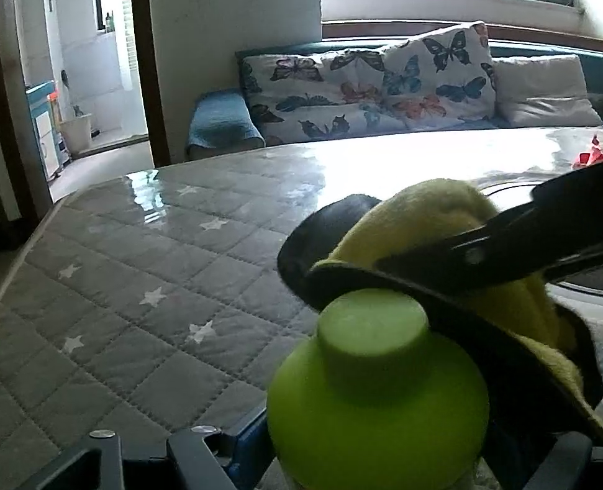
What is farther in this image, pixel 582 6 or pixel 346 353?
pixel 582 6

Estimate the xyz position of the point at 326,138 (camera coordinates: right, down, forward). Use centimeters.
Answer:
(8.3, -39.0, 165.6)

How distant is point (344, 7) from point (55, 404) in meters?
2.614

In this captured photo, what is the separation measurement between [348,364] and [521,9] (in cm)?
317.0

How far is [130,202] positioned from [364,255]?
0.451 metres

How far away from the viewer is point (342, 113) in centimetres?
172.4

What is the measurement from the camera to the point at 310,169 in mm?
547

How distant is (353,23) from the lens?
2.116 metres

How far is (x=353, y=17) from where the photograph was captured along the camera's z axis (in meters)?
2.412

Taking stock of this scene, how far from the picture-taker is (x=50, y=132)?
112.24 inches

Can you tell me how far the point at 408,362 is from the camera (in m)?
0.096

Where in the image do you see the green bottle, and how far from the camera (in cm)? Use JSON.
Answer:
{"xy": [378, 407], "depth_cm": 9.8}

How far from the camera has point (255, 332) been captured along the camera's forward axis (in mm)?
291

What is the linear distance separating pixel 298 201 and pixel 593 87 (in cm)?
229.5

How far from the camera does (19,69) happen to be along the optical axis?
1877mm

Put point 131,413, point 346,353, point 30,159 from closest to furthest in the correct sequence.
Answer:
point 346,353 < point 131,413 < point 30,159

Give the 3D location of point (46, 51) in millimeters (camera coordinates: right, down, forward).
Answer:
(-2247, -1694, 3277)

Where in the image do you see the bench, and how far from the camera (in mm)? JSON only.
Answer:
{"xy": [130, 282], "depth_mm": 364}

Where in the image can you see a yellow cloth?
(440,214)

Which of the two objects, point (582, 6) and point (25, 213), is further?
point (582, 6)
